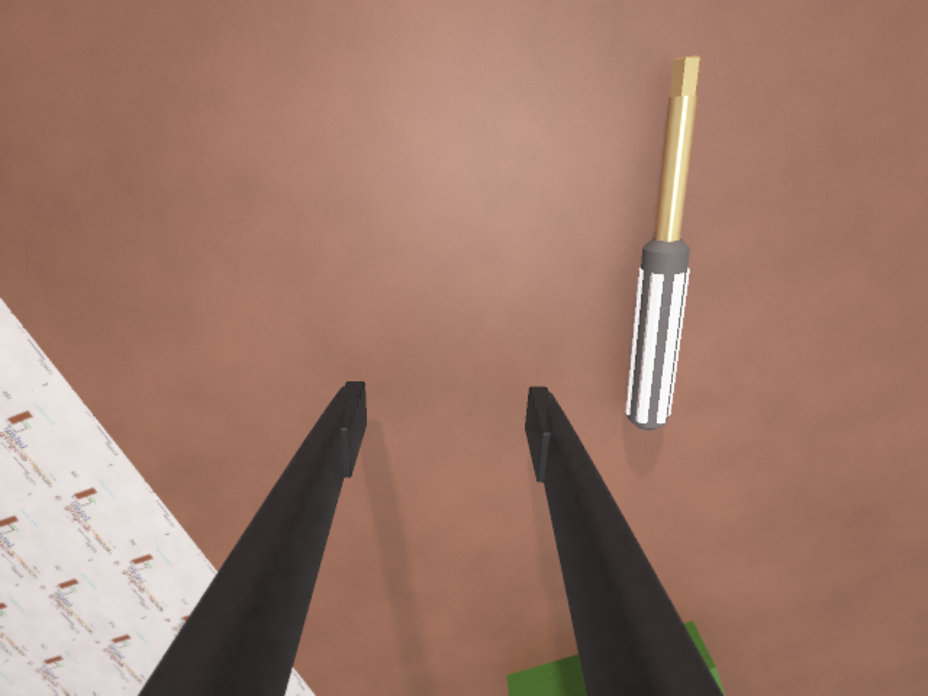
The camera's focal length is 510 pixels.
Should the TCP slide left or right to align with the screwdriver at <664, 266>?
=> Right
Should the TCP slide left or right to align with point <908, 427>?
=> Right
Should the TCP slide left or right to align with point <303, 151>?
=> Left
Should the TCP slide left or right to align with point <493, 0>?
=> Right
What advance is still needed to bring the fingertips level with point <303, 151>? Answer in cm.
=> About 1.0 cm
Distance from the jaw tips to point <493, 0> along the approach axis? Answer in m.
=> About 0.011 m
